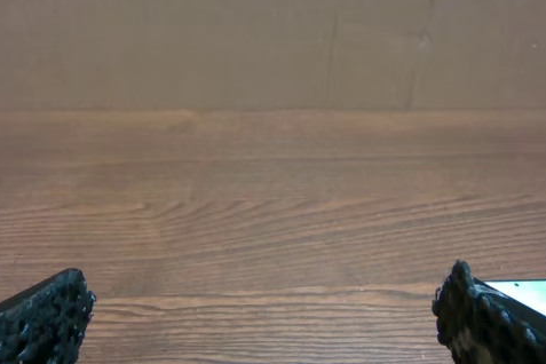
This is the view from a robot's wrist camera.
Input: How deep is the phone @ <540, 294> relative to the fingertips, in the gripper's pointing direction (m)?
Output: 0.147 m
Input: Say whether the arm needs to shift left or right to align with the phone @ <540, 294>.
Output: right
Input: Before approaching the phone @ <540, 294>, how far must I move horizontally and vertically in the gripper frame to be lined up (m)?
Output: 0.217 m to the right; 0.156 m down
